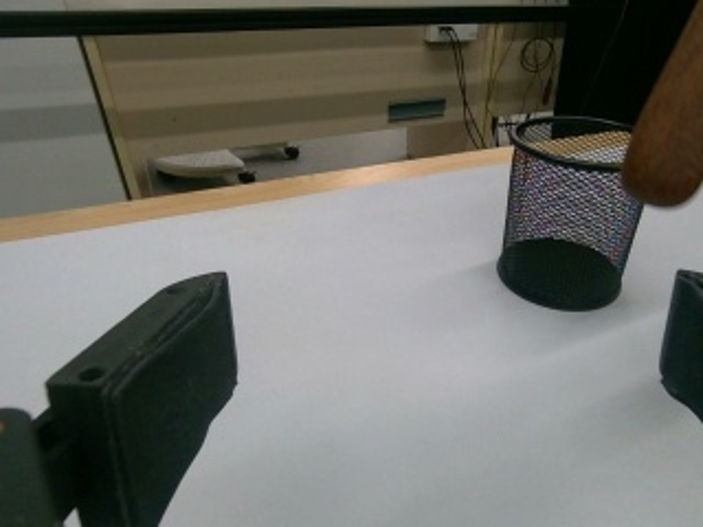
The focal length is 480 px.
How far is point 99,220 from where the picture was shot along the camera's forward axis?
0.45 meters

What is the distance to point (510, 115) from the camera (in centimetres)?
164.9

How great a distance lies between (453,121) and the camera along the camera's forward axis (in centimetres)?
161.1

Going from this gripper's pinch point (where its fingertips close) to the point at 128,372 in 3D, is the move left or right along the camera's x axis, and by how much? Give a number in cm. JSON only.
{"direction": "left", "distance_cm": 4.9}

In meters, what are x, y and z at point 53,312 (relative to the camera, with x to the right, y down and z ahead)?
(-0.178, 0.030, 0.304)

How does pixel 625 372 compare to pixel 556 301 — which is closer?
pixel 625 372

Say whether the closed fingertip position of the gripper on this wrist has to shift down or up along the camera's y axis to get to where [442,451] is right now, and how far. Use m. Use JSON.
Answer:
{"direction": "down", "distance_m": 0.075}

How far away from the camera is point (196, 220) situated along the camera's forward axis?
1.314 feet

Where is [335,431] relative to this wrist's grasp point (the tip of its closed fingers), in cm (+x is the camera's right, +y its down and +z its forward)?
(-2.7, 6.9, 10.7)

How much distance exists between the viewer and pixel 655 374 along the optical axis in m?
0.24

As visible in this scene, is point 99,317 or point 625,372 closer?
point 625,372

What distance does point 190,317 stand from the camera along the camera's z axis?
8.0 cm

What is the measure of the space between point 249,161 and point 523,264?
202.5cm

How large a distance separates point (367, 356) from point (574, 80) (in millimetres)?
1406

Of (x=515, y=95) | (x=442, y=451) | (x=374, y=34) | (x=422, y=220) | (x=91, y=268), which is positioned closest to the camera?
(x=442, y=451)

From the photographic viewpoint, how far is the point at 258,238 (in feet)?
1.23

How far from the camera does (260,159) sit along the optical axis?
2202 mm

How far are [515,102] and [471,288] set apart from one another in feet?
5.00

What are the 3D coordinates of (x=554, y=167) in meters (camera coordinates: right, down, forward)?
(0.111, -0.052, 0.250)

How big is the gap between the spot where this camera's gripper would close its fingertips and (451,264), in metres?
0.23

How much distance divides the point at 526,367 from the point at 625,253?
10.0 cm

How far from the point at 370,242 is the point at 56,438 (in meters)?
0.31

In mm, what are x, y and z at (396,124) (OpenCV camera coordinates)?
(150, -457, 1556)

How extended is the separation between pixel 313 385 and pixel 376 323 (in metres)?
0.06

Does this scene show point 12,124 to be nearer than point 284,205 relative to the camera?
No

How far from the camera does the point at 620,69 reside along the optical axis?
117.4 cm

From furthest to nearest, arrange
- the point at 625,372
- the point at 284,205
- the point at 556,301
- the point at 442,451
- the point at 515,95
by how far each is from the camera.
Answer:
the point at 515,95, the point at 284,205, the point at 556,301, the point at 625,372, the point at 442,451
